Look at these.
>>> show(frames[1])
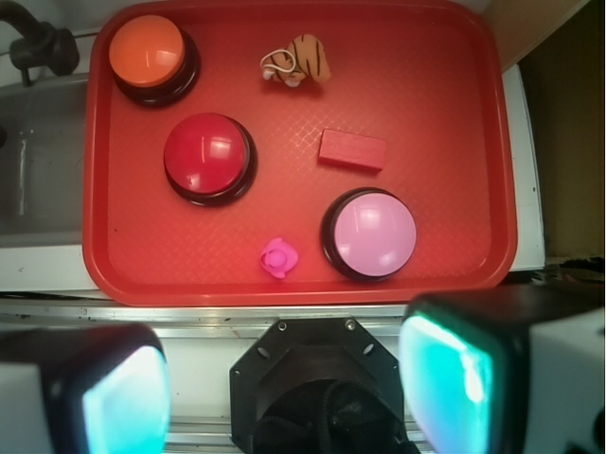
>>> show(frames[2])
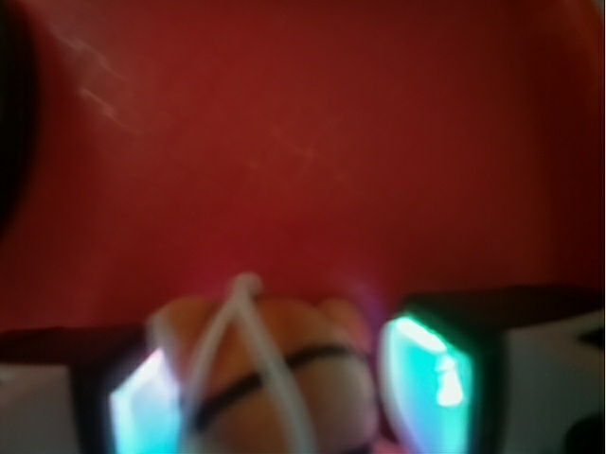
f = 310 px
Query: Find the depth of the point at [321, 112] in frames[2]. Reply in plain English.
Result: Its depth is about 7.0 centimetres.
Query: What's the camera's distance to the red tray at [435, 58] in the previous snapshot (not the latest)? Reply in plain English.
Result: Estimated at 30.2 centimetres.
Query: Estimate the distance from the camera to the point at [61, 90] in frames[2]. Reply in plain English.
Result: 6.8 centimetres, roughly.
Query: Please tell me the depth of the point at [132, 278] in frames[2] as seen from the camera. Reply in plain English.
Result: I'd estimate 7.0 centimetres.
